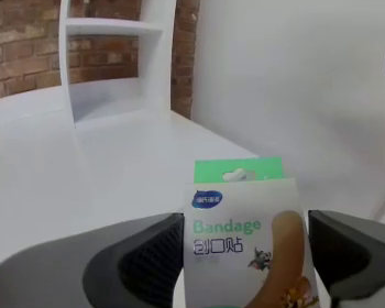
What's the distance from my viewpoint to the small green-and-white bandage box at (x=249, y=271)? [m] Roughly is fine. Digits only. 0.07
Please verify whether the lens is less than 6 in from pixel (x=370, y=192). no
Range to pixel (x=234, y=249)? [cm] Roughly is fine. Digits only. 8
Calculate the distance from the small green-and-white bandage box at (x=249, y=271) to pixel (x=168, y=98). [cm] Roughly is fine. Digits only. 55
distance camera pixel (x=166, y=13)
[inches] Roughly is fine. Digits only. 16
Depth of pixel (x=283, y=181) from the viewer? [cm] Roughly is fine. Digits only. 9
